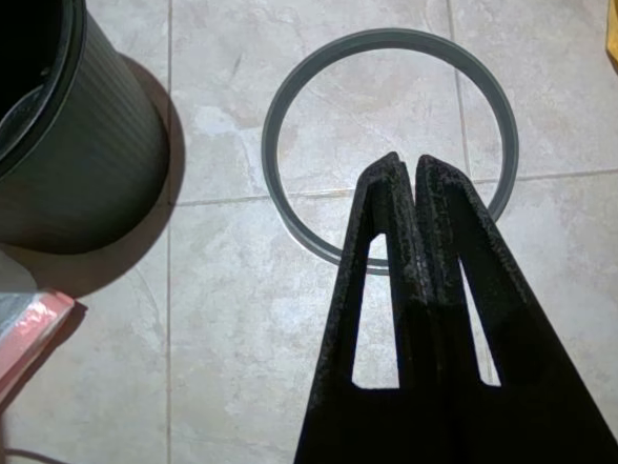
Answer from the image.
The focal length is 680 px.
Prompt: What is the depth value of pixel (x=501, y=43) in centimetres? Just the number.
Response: 69.1

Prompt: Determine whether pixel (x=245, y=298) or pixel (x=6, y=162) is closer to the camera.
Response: pixel (x=6, y=162)

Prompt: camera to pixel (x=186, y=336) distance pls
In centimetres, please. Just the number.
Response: 67.6

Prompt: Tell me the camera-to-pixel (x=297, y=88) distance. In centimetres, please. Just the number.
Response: 70.8

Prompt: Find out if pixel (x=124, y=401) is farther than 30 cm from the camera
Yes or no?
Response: yes

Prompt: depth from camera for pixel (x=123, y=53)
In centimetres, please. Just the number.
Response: 74.5

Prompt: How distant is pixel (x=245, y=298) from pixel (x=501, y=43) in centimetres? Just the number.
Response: 37.2

